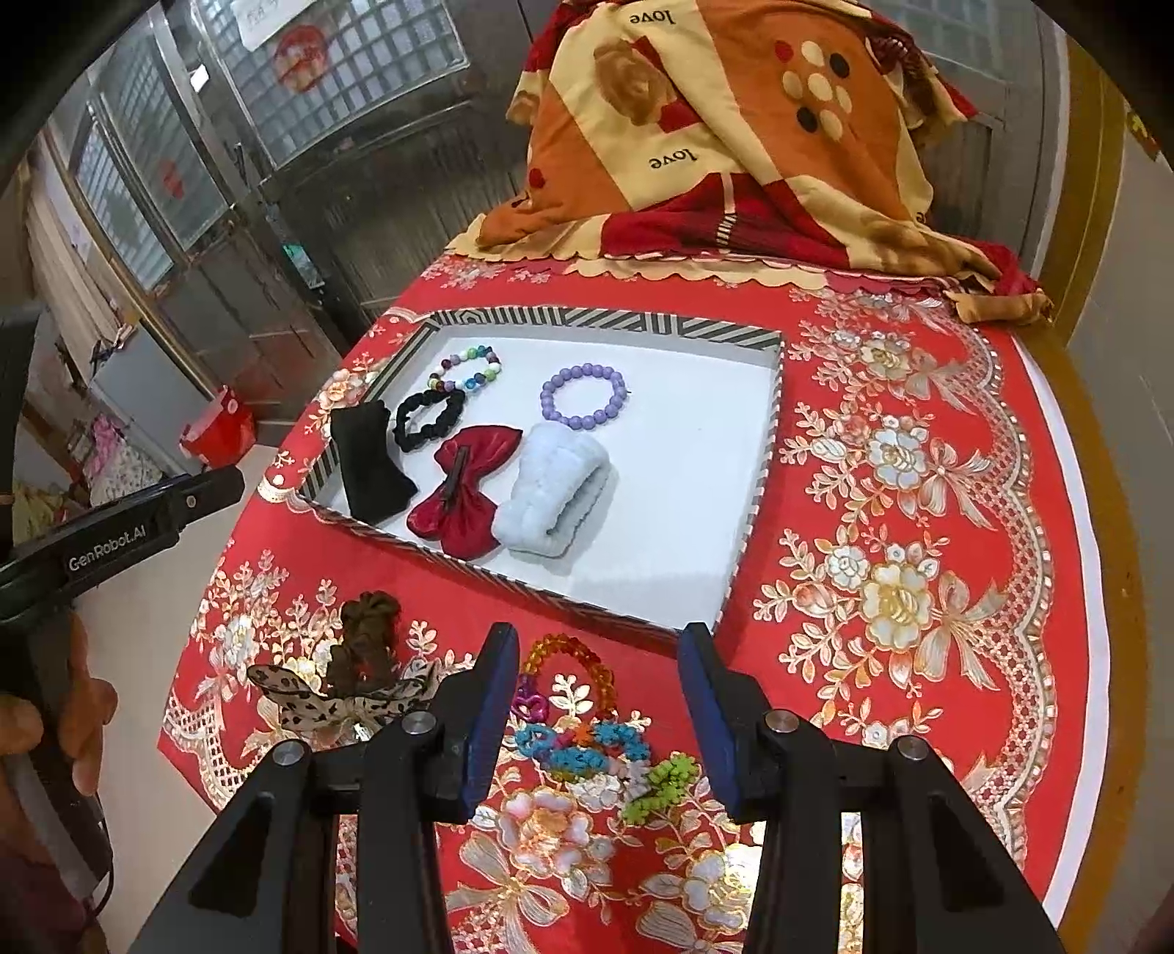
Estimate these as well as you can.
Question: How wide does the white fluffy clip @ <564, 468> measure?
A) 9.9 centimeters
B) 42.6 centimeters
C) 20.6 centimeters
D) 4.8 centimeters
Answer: D

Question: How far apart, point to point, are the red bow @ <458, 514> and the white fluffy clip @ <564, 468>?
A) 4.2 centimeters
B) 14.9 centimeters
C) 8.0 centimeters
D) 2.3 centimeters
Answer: C

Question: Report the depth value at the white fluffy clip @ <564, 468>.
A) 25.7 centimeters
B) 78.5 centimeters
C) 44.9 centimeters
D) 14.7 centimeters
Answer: A

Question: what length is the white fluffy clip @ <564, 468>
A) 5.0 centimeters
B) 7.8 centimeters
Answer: B

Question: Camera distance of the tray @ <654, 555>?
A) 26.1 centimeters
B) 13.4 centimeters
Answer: A

